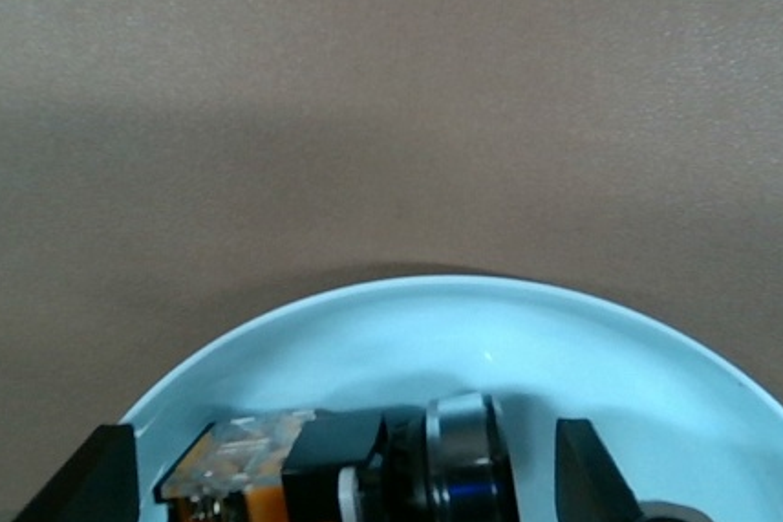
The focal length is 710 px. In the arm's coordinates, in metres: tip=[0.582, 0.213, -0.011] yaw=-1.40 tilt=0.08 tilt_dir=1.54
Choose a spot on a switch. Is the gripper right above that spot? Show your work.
Switch: pixel (335, 508)
Spot straight below the gripper: (351, 435)
Offset right in the image ≈ 0.003 m
Offset up in the image ≈ 0.005 m (as if seen from straight overhead; perspective puts the point's pixel below the landing spot)
Image right, in the arm's axes = (cos(yaw), sin(yaw)) = (cos(-1.40), sin(-1.40)) = (0.170, -0.985)
Image up, in the arm's axes = (-sin(yaw), cos(yaw)) = (0.985, 0.170)
Move = offset right × image right + offset up × image up = 0.003 × (0.170, -0.985) + 0.005 × (0.985, 0.170) = (0.005, -0.002) m
Target = tip + move = (0.582, 0.213) + (0.005, -0.002) = (0.587, 0.211) m
Length of the move = √(0.005² + (-0.002)²) = 0.005 m
Lined up (within 0.02 m)? 0.005 < 0.02, so yes
